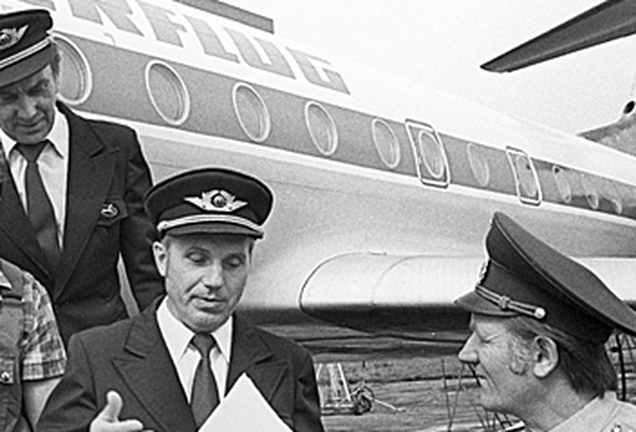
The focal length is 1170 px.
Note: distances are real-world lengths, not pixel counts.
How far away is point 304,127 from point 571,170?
4.60 m

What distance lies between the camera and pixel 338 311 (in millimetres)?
7183

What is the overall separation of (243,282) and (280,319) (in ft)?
17.3

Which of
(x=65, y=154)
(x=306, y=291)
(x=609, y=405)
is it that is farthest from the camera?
(x=306, y=291)

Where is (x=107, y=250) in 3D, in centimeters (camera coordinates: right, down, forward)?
(-49, 8, 271)

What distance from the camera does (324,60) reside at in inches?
328

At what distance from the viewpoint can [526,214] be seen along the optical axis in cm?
1013

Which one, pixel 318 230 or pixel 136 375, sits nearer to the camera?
pixel 136 375

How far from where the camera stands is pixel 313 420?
2099 mm

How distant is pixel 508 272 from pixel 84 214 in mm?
1131

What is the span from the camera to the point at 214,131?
644 cm

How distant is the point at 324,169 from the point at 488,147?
8.74 ft

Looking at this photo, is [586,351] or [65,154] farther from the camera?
[65,154]

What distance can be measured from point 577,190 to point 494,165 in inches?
68.0

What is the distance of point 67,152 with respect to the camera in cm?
274

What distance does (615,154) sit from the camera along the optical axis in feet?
42.4

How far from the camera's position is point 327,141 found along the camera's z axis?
24.8 ft

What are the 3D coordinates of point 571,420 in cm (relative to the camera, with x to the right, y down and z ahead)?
(37, 30, 183)

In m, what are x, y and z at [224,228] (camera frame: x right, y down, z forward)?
(-0.17, 0.02, 2.07)

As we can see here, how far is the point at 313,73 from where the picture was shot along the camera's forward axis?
25.9ft

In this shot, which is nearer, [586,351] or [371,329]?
[586,351]

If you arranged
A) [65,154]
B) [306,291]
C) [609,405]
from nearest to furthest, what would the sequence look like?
[609,405] < [65,154] < [306,291]

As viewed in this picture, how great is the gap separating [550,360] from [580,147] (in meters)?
10.4
